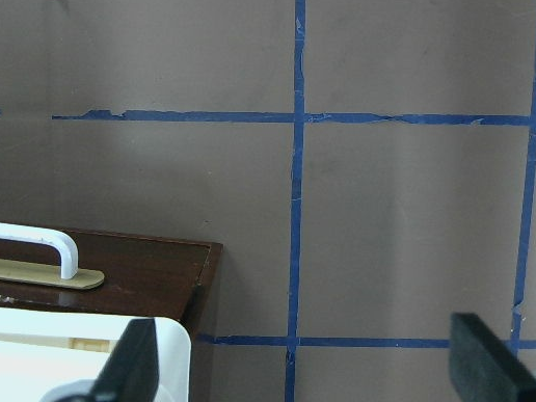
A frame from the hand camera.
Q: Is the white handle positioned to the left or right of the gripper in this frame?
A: Left.
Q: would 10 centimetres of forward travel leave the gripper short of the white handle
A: Yes.
